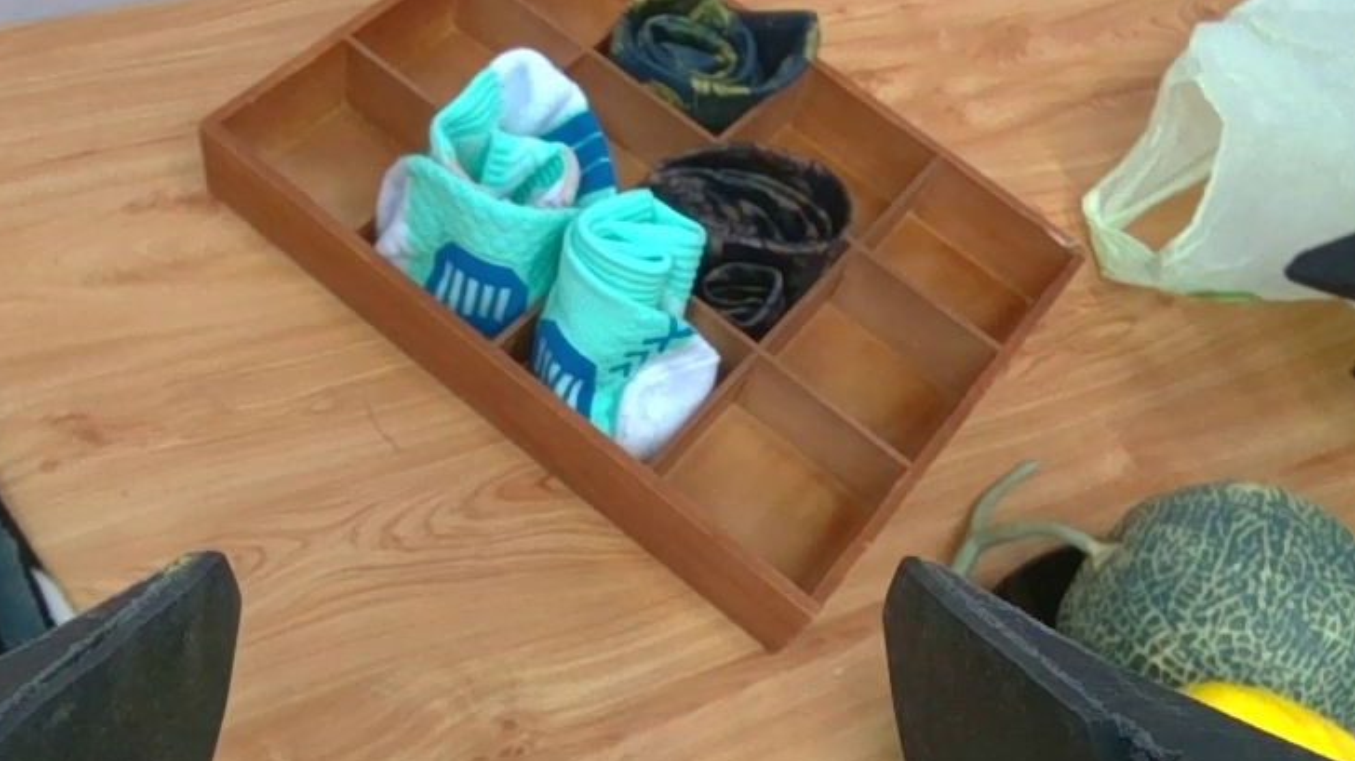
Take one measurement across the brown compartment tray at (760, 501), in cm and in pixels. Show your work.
Actual span ≈ 35.2 cm
Opposite edges: (359, 16), (934, 455)
Apparent span = sqrt((934 - 359)^2 + (455 - 16)^2) = 723 px
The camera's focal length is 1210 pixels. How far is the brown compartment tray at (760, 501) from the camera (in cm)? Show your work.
Distance = focal length * actual span / apparent span = 1210 * 35.2 / 723 = 58.9 cm
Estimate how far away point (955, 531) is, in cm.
56.6
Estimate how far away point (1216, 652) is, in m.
0.43
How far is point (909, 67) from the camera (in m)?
0.71
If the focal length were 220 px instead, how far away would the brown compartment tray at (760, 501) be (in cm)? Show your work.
Distance = focal length * actual span / apparent span = 220 * 35.2 / 723 = 10.7 cm
